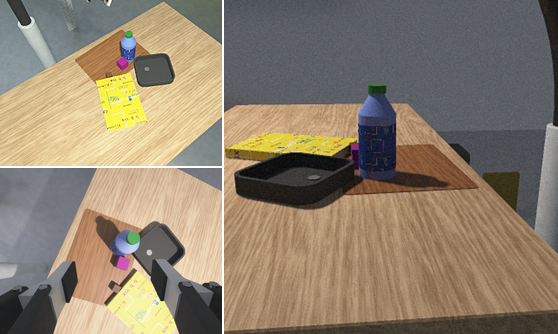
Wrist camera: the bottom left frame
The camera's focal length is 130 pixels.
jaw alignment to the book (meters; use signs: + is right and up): (+0.096, -0.270)
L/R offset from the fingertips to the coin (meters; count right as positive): +0.131
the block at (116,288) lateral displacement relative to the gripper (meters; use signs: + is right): +0.012
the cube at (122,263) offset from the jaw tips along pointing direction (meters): 0.262
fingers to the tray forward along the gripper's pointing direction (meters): 0.339
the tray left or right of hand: right
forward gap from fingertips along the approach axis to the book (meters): 0.220
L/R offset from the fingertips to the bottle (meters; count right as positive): +0.031
